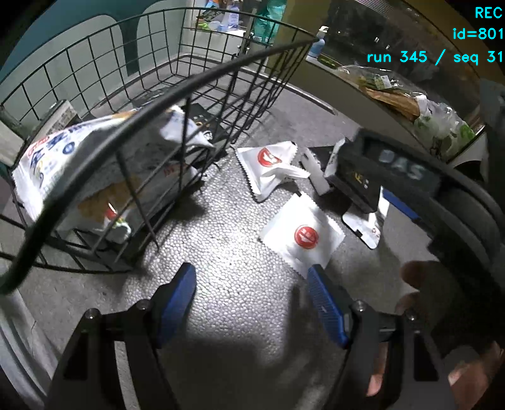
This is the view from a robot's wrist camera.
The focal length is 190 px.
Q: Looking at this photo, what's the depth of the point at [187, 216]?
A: 14.8 cm
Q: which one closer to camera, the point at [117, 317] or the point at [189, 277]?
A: the point at [117, 317]
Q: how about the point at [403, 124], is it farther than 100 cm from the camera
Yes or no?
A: no
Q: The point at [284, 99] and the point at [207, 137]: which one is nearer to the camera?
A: the point at [207, 137]
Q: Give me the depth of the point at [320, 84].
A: 62.2 cm
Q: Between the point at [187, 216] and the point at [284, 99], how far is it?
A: 21.7 cm
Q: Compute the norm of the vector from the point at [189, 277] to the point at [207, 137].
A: 11.1 cm
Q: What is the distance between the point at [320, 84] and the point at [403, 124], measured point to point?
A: 38.9 cm
